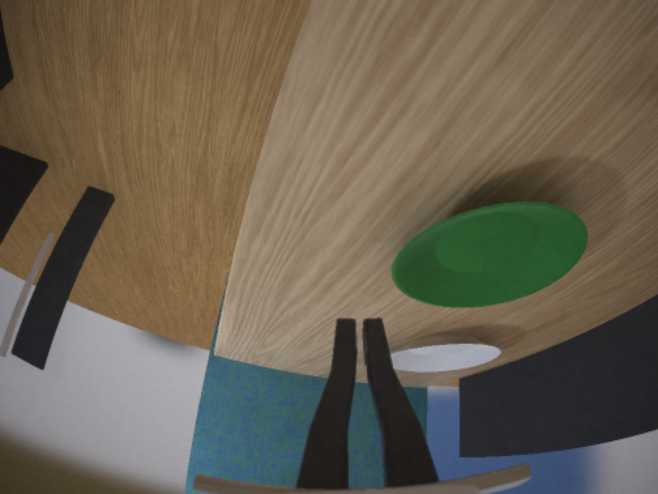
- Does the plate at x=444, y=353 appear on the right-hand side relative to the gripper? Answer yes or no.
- yes
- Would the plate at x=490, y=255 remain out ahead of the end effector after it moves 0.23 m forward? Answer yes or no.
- no
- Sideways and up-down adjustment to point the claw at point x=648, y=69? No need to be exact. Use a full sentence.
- To point right at point x=648, y=69, I need to shift 0.15 m to the right and 0.12 m up.
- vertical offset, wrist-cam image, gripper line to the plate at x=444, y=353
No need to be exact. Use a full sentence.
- For the arm to point straight at the plate at x=444, y=353, its up/down shift in the gripper's own frame is 0.32 m down.
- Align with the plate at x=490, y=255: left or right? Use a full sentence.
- To center on the plate at x=490, y=255, the arm must translate right.
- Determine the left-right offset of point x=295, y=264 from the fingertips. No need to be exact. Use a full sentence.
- The TCP must translate sideways to align with point x=295, y=264, by 0.04 m to the left.
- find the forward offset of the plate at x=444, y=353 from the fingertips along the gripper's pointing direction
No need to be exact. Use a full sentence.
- The approach depth from the fingertips to the plate at x=444, y=353 is about 0.20 m.
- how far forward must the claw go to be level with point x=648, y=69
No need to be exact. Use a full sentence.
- The forward distance from the fingertips along the approach axis to point x=648, y=69 is 0.04 m.
